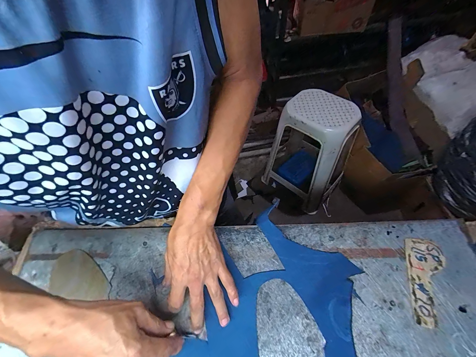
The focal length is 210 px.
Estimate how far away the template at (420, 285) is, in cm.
32.9
